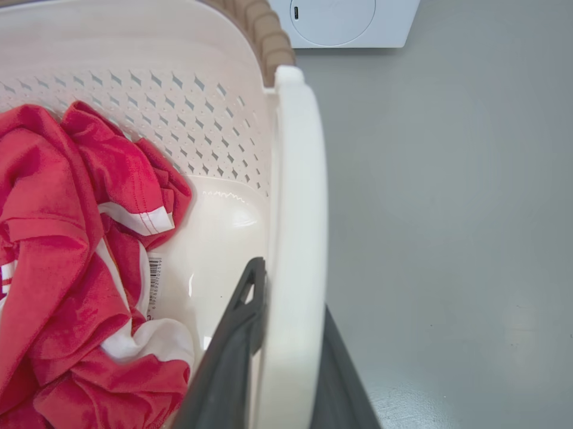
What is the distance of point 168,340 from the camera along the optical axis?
0.17m

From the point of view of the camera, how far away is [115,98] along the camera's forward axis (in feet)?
0.50

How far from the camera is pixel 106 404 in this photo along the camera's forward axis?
0.472 ft

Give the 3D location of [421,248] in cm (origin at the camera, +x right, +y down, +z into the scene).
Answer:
(9.2, 2.4, 20.4)

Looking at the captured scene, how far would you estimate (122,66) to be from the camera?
0.13m

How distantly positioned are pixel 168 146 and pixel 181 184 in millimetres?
29

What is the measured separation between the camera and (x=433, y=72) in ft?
0.76

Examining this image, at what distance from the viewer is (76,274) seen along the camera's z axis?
148 millimetres

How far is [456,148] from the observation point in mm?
216

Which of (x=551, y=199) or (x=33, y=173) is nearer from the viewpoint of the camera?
(x=33, y=173)

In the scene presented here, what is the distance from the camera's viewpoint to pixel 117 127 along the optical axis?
17.4 centimetres

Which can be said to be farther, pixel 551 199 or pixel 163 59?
pixel 551 199

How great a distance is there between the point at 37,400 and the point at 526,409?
0.28 meters

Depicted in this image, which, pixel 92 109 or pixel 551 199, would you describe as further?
pixel 551 199

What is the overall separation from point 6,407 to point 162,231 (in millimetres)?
127

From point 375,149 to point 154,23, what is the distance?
0.17 meters

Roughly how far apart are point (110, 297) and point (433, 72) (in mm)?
278

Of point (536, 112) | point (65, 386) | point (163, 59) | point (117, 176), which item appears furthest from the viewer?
point (536, 112)

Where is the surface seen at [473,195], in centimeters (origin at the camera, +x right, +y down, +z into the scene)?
(13.0, -1.3, 20.7)

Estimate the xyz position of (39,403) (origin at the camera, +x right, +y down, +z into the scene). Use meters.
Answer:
(-0.131, 0.101, 0.141)

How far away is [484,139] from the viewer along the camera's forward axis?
0.704 ft

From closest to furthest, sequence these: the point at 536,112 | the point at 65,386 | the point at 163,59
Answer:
the point at 163,59 < the point at 65,386 < the point at 536,112

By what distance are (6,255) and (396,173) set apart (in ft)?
0.84
